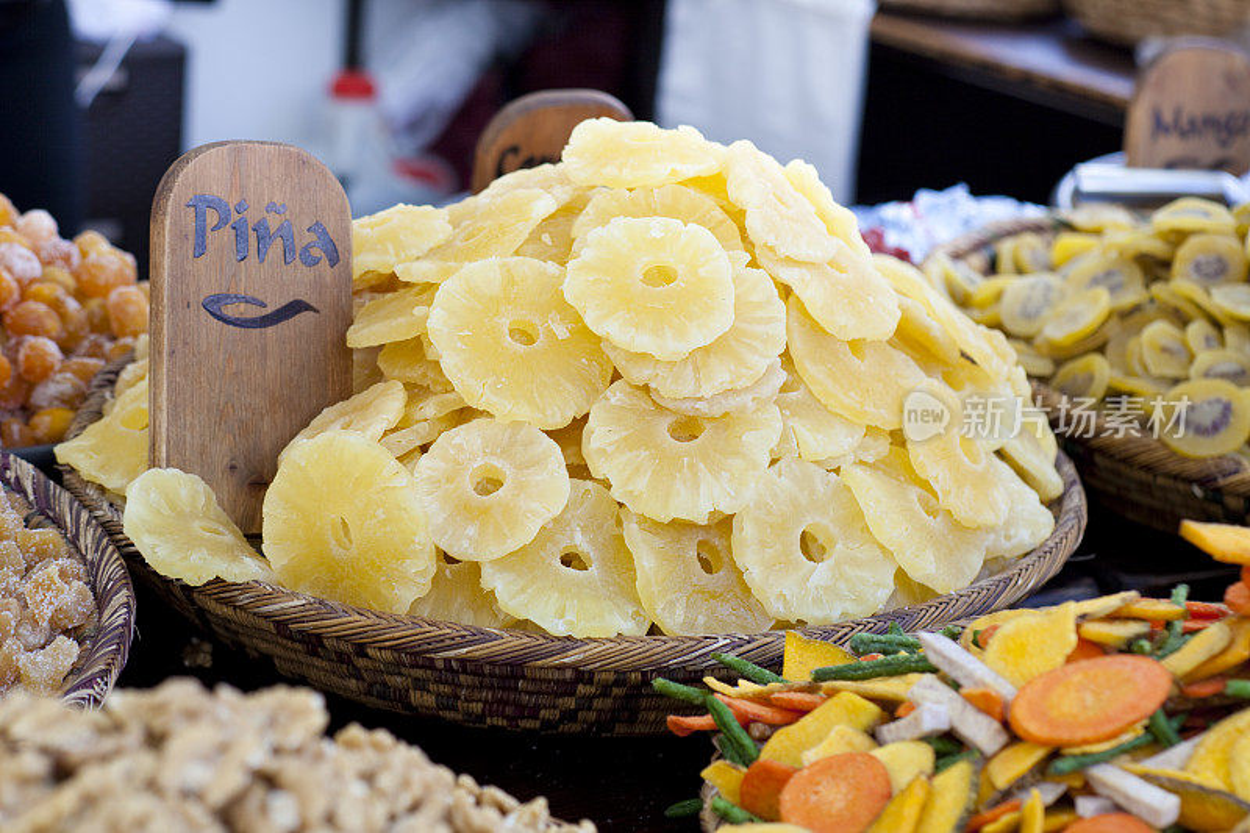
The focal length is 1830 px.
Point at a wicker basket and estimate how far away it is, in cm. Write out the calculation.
Position in the image: (510, 654)
Endpoints: (135, 568), (1041, 583)
Span in the image = sqrt((1041 - 135)**2 + (583 - 568)**2) = 906 px
Physical span ~ 36.8 cm
Distance from the camera = focal length * physical span / span in the image = 1830 * 36.8 / 906 = 74.3 cm
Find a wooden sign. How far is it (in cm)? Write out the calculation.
Position in the image: (247, 311)
Endpoints: (235, 521), (263, 143)
Span in the image = sqrt((263 - 235)**2 + (521 - 143)**2) = 379 px
Physical span ~ 17.1 cm
Distance from the camera = focal length * physical span / span in the image = 1830 * 17.1 / 379 = 82.6 cm
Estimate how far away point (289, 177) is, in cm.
83.3
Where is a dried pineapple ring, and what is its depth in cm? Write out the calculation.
Position in the image: (677, 455)
Endpoints: (582, 443), (767, 464)
Span in the image = sqrt((767 - 582)**2 + (464 - 443)**2) = 186 px
Physical span ~ 8.1 cm
Distance from the camera = focal length * physical span / span in the image = 1830 * 8.1 / 186 = 79.7 cm
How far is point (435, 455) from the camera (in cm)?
79.0
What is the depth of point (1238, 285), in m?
1.115
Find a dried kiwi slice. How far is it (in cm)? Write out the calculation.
Position in the image: (1110, 280)
Endpoints: (1072, 269), (1144, 289)
Span in the image = sqrt((1144 - 1072)**2 + (289 - 269)**2) = 75 px
Physical span ~ 4.8 cm
Distance from the camera = focal length * physical span / span in the image = 1830 * 4.8 / 75 = 117.1 cm
